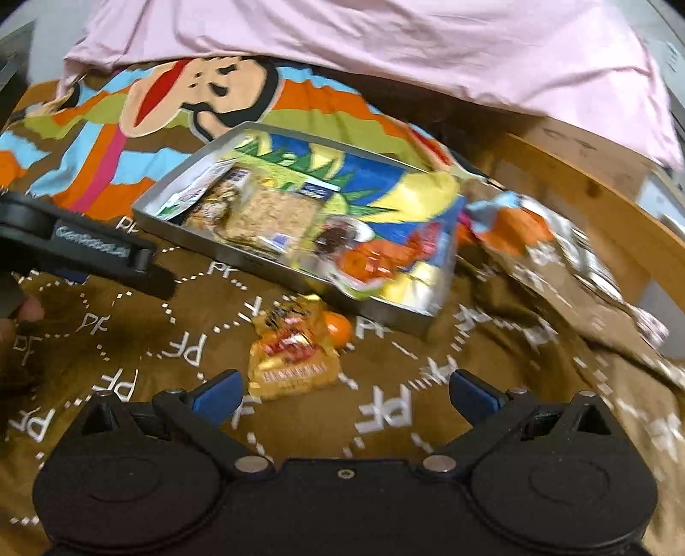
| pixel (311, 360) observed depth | 21cm. |
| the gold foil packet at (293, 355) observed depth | 22cm. |
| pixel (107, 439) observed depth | 5cm. |
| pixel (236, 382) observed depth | 12cm. |
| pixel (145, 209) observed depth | 32cm. |
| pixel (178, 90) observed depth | 44cm. |
